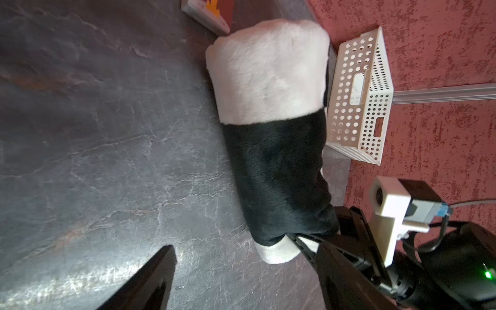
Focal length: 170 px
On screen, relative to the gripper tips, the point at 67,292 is lower.
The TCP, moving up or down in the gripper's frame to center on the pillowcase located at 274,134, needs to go 0.029 m up.
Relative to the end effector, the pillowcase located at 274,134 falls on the right.
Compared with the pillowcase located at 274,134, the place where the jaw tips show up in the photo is lower.
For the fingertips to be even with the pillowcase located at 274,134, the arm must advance 0.092 m.
